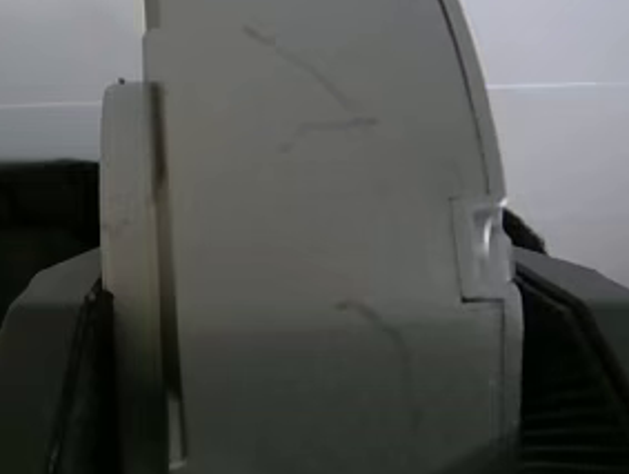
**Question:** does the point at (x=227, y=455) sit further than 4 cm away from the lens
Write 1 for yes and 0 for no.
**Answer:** 1

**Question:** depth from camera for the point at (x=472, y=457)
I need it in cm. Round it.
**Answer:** 8 cm

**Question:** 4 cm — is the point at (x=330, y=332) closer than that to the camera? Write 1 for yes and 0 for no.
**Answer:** 0

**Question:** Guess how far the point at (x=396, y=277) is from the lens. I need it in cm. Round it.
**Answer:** 8 cm

